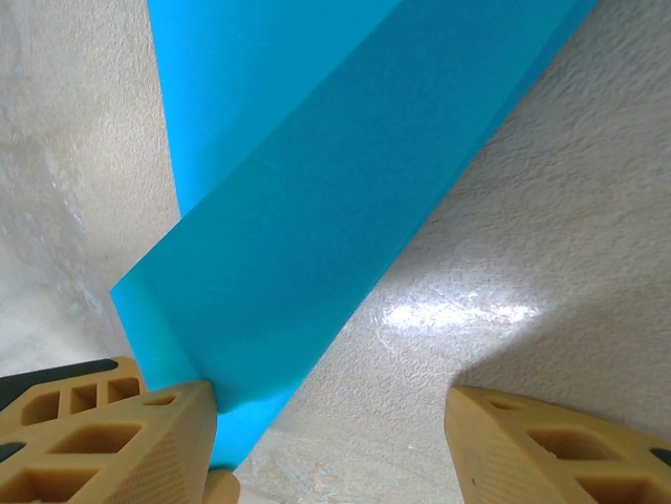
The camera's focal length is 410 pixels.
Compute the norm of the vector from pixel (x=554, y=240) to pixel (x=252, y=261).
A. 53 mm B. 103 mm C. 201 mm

A.

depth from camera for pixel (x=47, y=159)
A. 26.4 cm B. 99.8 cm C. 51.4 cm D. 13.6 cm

D.

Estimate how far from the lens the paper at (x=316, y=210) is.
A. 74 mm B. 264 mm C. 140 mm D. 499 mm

A.

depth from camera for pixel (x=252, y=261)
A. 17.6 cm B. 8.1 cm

B.

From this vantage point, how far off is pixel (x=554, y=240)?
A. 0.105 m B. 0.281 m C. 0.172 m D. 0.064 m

D.

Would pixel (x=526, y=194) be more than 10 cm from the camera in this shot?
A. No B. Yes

A.

